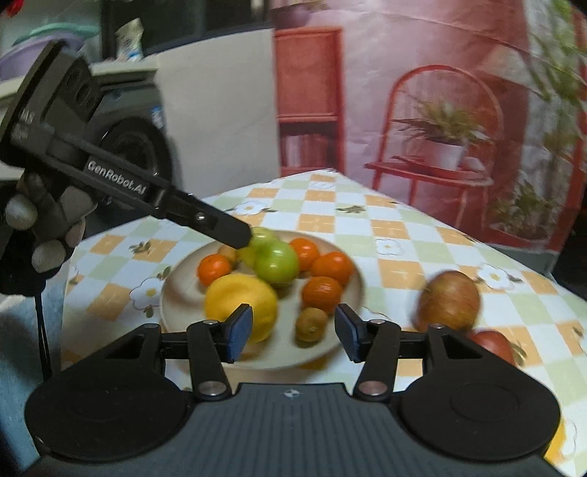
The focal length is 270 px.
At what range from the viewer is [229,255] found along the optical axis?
0.970ft

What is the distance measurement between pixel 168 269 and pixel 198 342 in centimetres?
26.9

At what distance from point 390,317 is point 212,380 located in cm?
21.7

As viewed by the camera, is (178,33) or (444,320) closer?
(444,320)

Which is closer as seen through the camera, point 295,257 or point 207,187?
point 295,257

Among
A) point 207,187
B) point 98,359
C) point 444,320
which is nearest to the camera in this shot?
point 98,359

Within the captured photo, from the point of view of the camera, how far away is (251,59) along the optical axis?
0.955m

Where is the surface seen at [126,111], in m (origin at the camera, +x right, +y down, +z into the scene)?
(-0.676, -0.531, 0.873)

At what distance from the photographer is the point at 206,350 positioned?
2.90 inches

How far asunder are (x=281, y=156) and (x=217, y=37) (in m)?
0.702

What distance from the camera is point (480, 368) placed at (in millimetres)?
54

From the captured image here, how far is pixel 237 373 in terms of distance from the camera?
196mm

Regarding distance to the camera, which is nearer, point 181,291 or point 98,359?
point 98,359

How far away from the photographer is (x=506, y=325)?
21.0cm

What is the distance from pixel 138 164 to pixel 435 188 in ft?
4.055

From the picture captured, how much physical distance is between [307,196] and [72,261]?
43.1 cm

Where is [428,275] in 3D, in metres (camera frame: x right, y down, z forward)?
(0.160, 0.040, 0.292)

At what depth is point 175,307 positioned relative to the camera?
239mm

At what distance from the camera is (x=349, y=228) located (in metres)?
0.391

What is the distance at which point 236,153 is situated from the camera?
3.913 ft

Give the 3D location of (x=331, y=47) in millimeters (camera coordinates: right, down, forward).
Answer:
(113, -556, 635)

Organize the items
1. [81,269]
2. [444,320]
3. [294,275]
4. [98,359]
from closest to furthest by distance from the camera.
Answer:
[98,359], [444,320], [294,275], [81,269]

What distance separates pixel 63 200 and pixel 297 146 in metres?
0.753
